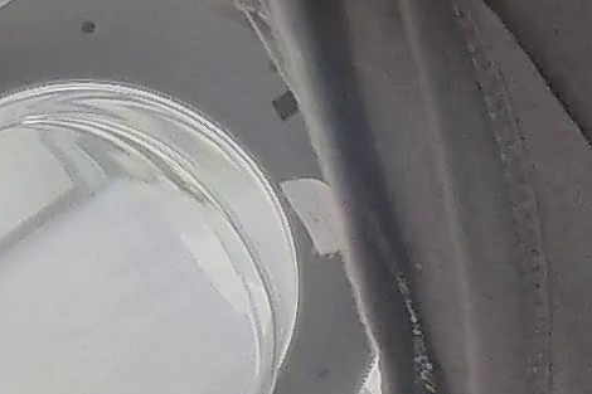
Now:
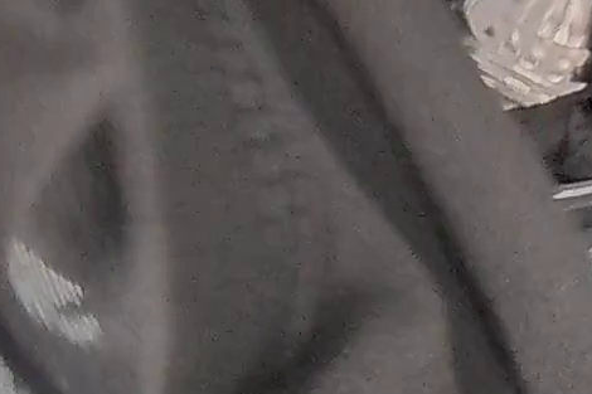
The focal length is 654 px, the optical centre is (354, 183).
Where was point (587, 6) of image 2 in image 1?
out of view
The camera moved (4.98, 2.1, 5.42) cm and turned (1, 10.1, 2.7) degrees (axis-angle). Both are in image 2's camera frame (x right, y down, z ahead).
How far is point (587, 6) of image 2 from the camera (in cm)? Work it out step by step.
Same point in image 1: out of view, so can't triangulate
Estimated depth ≈ 52.6 cm
